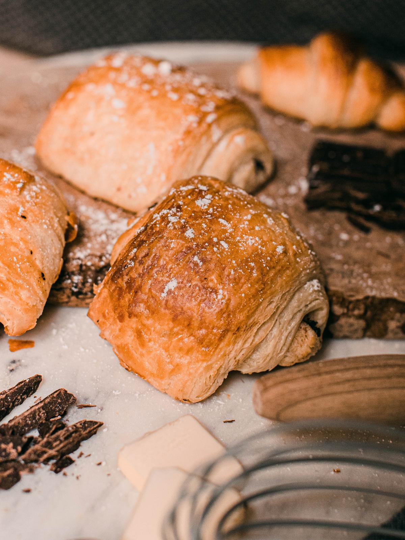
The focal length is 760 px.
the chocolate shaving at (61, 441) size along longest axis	3 centimeters
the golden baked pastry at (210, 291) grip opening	8 centimeters
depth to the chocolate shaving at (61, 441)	29 centimeters
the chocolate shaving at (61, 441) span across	1 centimeter
